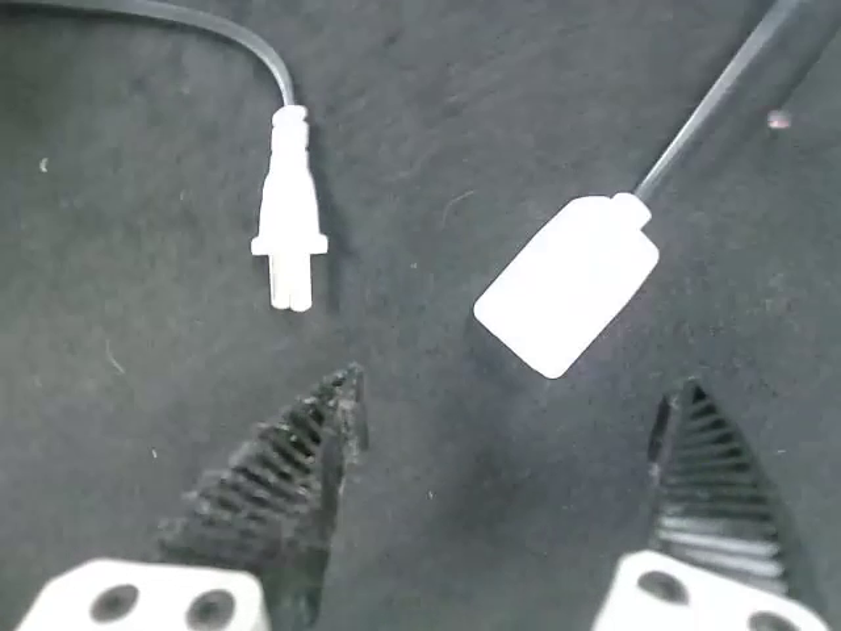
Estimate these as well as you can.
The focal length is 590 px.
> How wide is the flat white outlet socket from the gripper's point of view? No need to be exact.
around 3 cm
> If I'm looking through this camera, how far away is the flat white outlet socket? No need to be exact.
around 17 cm
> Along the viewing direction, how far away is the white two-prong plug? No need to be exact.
around 17 cm
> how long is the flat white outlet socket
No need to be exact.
around 6 cm
